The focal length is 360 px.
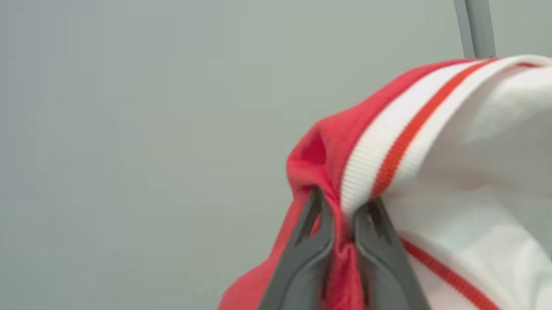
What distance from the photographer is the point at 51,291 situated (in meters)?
0.419

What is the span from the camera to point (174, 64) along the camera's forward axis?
0.426 metres

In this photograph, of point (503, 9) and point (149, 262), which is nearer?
point (149, 262)

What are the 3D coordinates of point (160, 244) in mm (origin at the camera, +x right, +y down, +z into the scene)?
(-138, 109, 456)

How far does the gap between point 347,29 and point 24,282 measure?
49.1 cm

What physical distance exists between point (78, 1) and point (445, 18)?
0.515 meters

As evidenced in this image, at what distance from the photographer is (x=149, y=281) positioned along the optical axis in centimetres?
45.9

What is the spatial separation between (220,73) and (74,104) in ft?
0.506

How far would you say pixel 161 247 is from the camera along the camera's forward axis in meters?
0.457

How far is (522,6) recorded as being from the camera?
637 mm

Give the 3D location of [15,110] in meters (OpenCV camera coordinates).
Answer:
(-0.246, -0.042, 0.376)

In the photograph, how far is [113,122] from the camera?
413 millimetres

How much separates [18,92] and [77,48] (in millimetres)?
68

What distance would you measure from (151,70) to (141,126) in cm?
6.2

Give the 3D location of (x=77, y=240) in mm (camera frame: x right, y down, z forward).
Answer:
(-215, 94, 421)

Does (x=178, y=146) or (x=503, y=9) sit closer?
(x=178, y=146)

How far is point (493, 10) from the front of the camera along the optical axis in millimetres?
614

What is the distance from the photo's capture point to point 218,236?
1.586 ft

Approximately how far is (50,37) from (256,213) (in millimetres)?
295

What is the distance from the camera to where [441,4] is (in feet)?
1.855

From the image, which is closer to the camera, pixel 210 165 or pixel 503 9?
pixel 210 165
